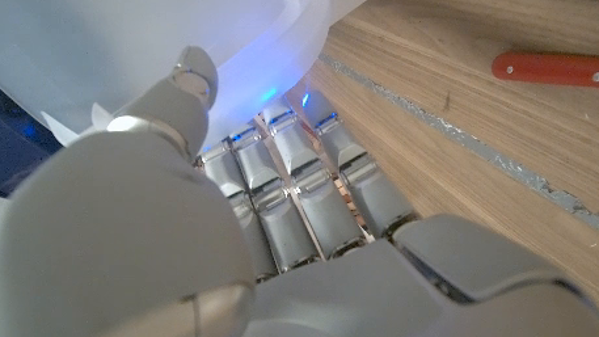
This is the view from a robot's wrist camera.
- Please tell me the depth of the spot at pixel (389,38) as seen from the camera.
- 34.1 cm
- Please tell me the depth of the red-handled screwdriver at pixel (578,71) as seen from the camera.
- 18.8 cm
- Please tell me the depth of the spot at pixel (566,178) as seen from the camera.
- 24.1 cm
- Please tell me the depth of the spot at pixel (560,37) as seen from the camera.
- 19.7 cm
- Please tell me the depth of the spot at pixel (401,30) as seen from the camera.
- 31.8 cm
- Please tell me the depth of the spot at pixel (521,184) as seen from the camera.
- 28.5 cm
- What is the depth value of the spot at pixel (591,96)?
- 19.8 cm
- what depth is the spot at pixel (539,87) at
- 22.5 cm
